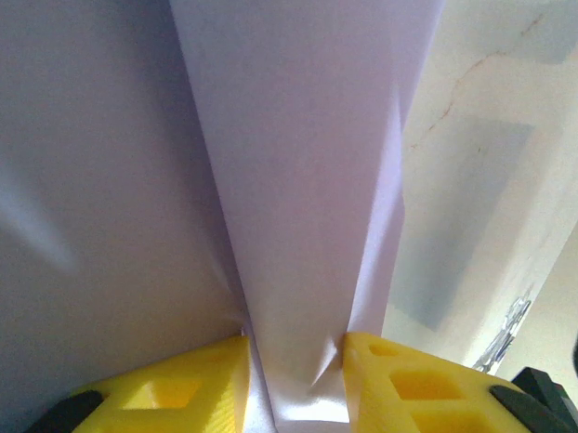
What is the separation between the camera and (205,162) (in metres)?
0.063

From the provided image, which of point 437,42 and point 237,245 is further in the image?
point 437,42

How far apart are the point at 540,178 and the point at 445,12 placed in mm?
210

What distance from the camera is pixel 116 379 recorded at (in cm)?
6.8

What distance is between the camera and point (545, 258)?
1.497 feet

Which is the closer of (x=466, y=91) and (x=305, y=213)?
(x=305, y=213)

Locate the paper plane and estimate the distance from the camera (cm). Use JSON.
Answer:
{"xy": [296, 177], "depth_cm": 7.5}

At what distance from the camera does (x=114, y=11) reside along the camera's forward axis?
0.151 feet

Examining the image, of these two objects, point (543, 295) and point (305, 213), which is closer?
point (305, 213)

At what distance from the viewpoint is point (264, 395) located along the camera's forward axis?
0.102 m

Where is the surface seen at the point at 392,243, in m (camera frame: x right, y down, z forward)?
(0.033, 0.009, 0.117)

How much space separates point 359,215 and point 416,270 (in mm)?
78

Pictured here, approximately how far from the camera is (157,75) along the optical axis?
5.3 centimetres

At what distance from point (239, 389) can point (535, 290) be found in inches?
22.63

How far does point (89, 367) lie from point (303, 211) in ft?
0.164

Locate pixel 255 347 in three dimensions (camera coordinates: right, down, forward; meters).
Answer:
(-0.009, 0.033, 0.093)

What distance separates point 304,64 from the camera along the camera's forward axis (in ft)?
0.214

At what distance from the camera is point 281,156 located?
70 mm
